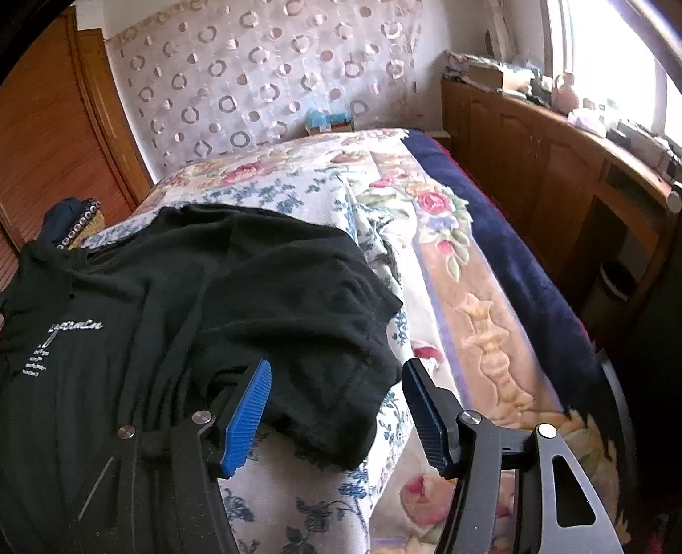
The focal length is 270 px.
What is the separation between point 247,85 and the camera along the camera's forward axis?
1515 mm

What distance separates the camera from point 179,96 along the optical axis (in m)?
1.456

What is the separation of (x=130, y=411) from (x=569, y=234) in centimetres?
125.3

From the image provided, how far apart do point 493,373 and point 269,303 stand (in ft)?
1.096

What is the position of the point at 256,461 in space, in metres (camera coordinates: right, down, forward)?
(-0.044, 0.095, 0.115)

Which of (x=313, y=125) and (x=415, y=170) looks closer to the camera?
(x=415, y=170)

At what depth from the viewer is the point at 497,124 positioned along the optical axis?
3.592ft

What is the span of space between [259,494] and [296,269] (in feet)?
0.456

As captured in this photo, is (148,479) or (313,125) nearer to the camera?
(148,479)

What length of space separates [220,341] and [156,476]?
93 millimetres

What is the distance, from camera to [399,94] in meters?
1.614

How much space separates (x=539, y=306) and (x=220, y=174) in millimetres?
1293

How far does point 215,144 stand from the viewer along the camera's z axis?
5.862 ft

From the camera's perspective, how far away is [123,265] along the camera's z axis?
8.84 inches

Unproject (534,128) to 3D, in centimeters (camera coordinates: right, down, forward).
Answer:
(82.7, -65.1, 83.2)

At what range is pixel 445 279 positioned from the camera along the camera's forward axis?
49.0cm

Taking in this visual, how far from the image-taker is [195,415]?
0.070 meters

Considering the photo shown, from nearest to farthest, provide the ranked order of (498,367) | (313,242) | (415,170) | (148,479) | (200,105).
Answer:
(148,479), (313,242), (498,367), (415,170), (200,105)

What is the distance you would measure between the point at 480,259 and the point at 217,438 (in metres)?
0.562

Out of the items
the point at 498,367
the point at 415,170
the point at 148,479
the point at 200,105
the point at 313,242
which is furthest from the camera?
the point at 200,105

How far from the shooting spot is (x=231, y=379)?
121mm

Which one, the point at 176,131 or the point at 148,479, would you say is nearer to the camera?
the point at 148,479

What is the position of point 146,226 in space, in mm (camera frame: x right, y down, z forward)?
(-246, -68, 282)
